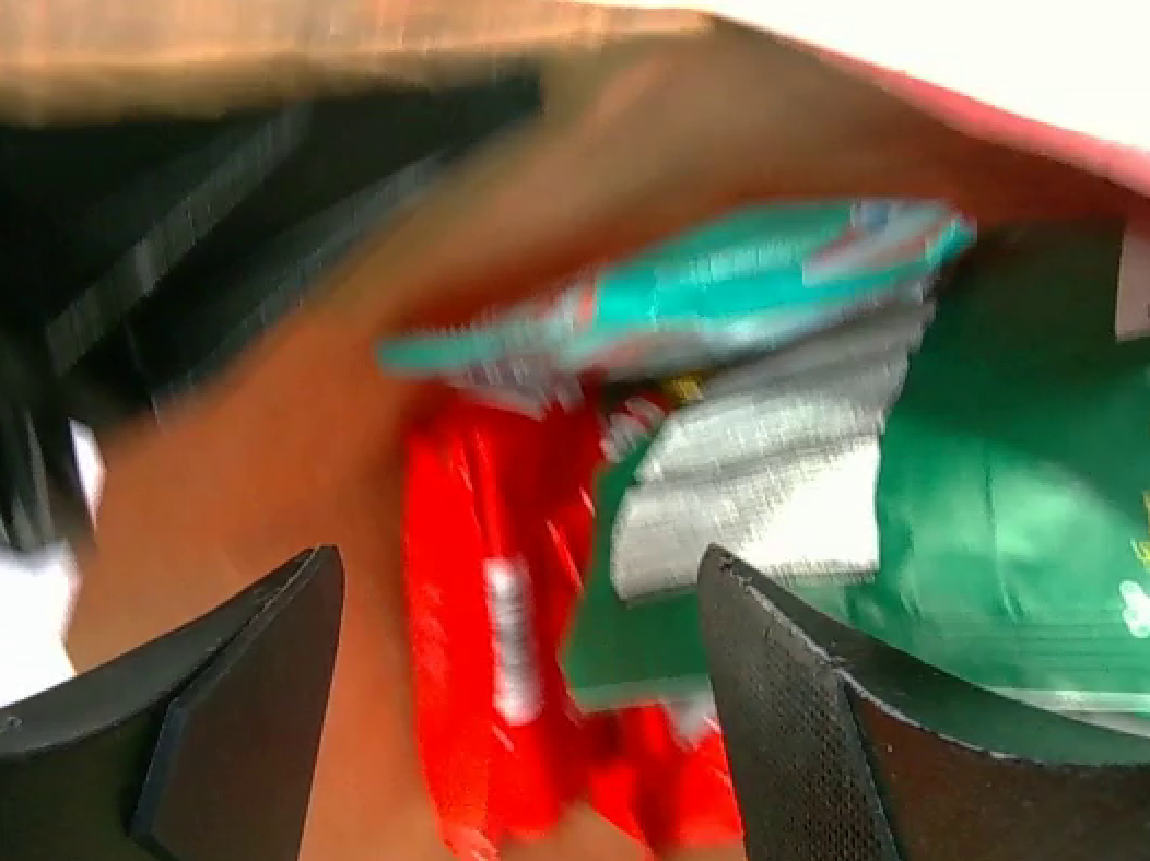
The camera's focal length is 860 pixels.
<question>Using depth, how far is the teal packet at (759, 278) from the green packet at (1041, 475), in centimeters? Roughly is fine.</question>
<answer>6 cm</answer>
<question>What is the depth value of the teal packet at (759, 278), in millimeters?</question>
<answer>168 mm</answer>
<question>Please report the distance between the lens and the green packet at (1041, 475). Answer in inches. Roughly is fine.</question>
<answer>5 in</answer>
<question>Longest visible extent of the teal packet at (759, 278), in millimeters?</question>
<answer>116 mm</answer>
